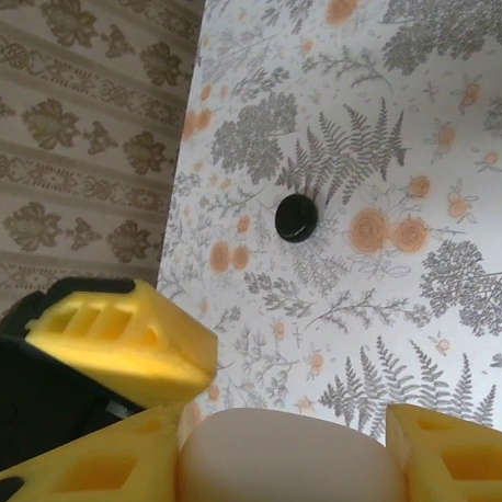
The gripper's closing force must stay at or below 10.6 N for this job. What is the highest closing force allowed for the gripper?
10.6 N
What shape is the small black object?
It is round, like a thick disc.
State the distance between the gripper fingertips and the spot located at (292, 474).
about 25 mm
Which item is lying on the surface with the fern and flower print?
The small black object
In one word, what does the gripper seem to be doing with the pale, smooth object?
Holding
